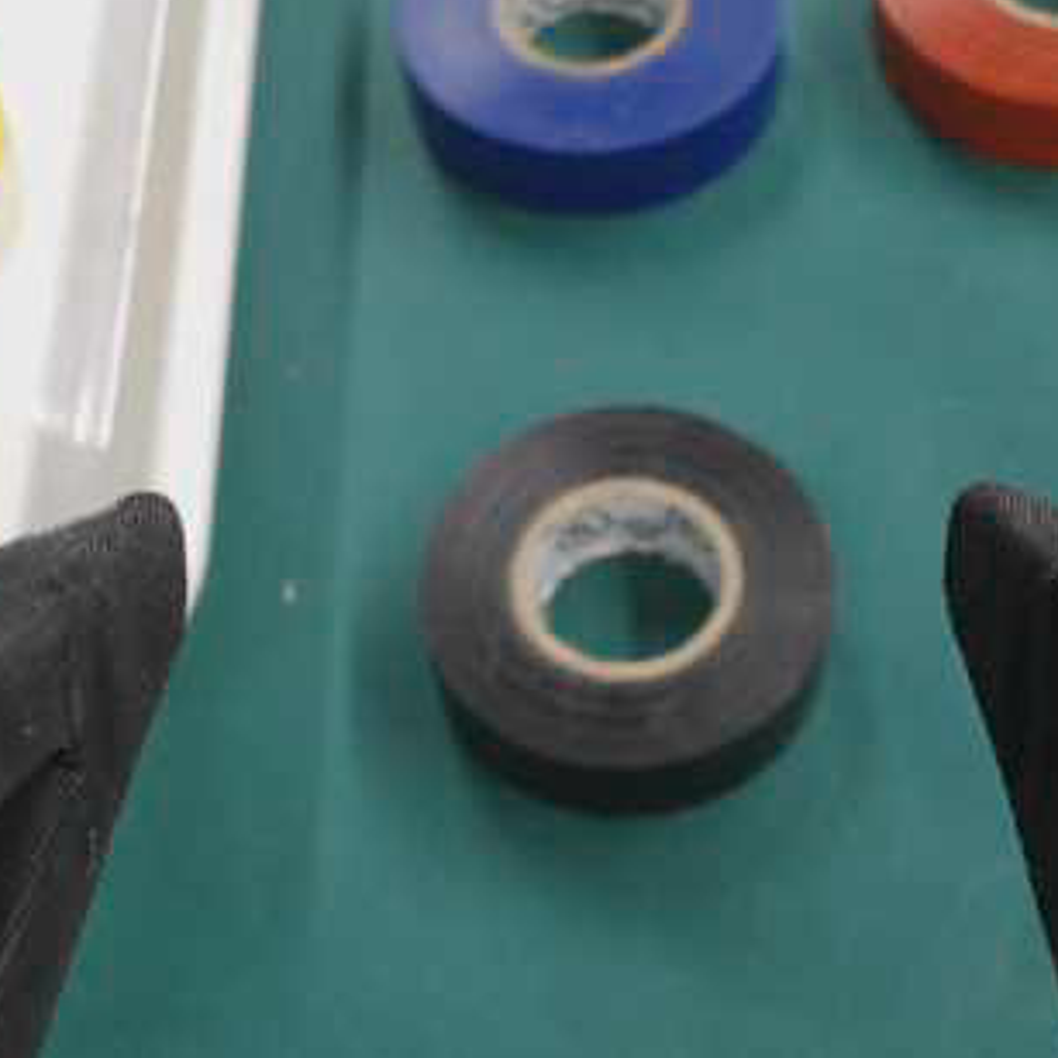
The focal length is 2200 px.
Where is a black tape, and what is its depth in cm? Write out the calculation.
Position in the image: (649, 735)
Edge pixels: (422, 611), (832, 611)
Apparent size = 832 - 422 = 410 px
Actual size: about 6.5 cm
Depth = focal length * actual size / apparent size = 2200 * 6.5 / 410 = 34.9 cm
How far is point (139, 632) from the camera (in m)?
0.15
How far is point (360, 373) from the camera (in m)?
0.40
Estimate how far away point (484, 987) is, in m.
0.34
